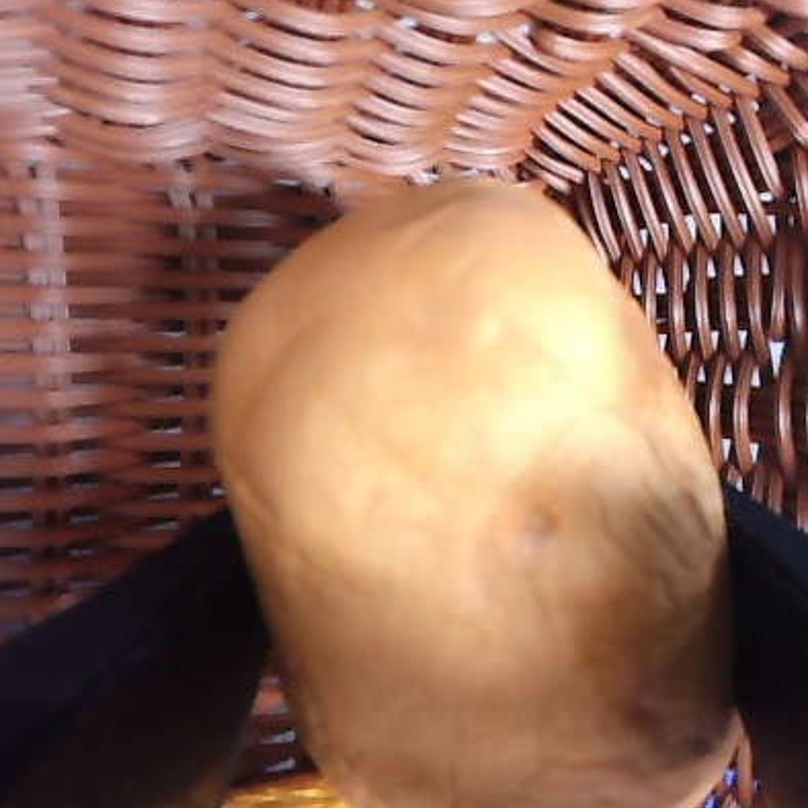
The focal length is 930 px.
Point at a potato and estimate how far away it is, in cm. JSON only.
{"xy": [472, 491], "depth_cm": 9.0}
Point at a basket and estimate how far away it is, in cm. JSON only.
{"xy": [140, 56], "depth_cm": 15.1}
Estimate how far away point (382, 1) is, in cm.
15.1
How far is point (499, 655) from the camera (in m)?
0.09
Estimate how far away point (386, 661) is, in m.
0.09
